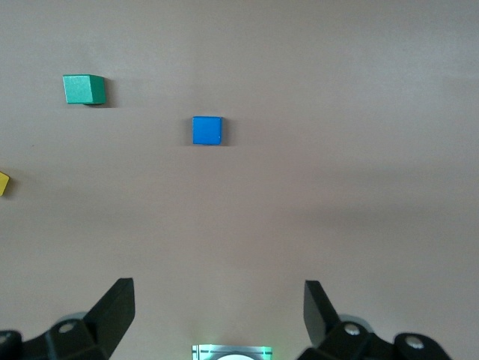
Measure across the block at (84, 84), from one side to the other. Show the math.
Real span ~ 5.0 cm
Opposite edges: (84, 74), (84, 103)
Span in pixels = 103 - 74 = 29 px
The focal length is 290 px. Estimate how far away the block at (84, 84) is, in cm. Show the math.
Depth = focal length * real span / span in pixels = 290 * 5.0 / 29 = 50.0 cm
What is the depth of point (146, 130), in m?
0.57
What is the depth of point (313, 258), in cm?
63.5
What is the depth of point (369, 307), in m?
0.66
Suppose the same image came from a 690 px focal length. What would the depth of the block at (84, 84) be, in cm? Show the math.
Depth = focal length * real span / span in pixels = 690 * 5.0 / 29 = 119.0 cm
